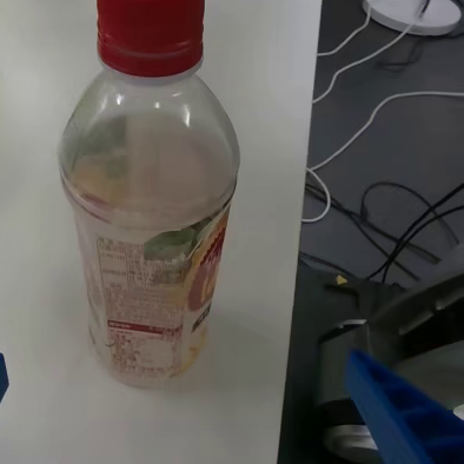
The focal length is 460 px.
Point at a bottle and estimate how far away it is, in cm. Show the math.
Pixel: (148, 172)
Edges: (59, 153), (234, 186)
Apparent size = √((234 − 59)² + (186 − 153)²) = 178 px
Real size ≈ 6.2 cm
Depth = focal length × real size / apparent size = 460 × 6.2 / 178 = 16.0 cm
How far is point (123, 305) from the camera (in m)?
0.205
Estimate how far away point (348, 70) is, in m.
1.911
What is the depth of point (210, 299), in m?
0.239
